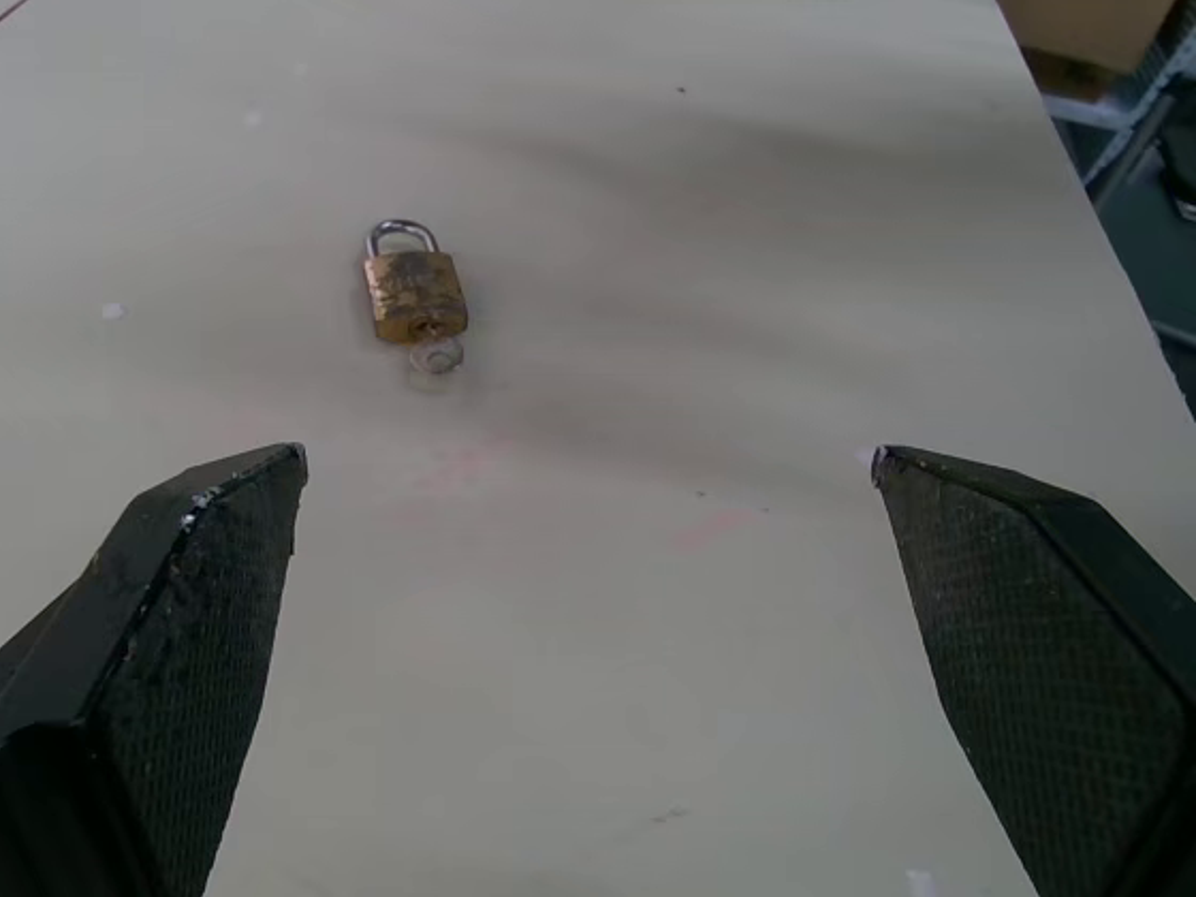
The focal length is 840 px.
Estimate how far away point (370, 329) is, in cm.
20.6
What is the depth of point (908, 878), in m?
0.125
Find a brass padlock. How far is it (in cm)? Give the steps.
Location: (415, 287)
Edges: (368, 288), (454, 272)
Size in the image = sqrt((454 - 368)^2 + (288 - 272)^2) = 87 px
Actual size ≈ 2.2 cm
Depth = focal length * actual size / size in the image = 840 * 2.2 / 87 = 21.2 cm
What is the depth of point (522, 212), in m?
0.244
